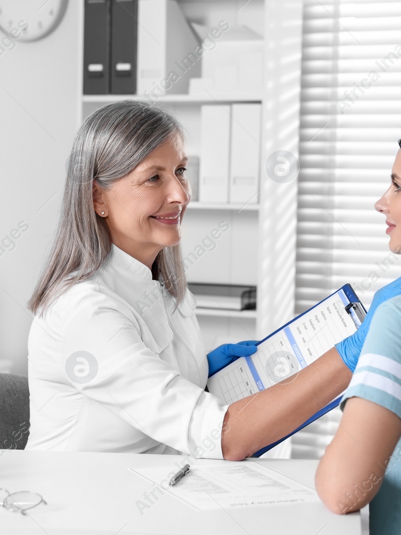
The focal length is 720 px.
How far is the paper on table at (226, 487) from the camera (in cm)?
114.4
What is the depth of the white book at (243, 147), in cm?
274.4
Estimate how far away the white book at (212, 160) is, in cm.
277.0
